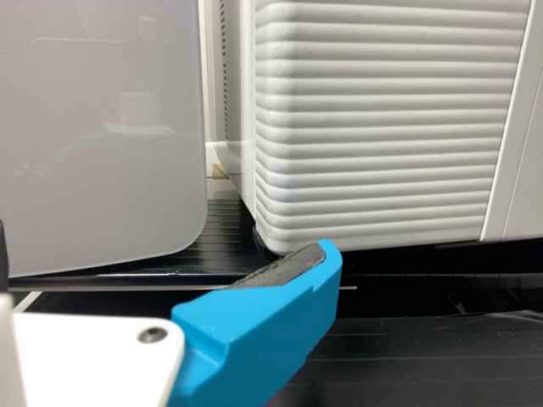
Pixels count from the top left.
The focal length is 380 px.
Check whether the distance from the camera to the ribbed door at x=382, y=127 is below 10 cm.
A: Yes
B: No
B

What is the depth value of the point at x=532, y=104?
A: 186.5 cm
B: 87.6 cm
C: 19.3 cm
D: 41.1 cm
C

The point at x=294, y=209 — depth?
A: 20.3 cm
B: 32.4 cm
A

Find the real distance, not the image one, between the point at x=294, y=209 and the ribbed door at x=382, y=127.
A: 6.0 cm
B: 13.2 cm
A

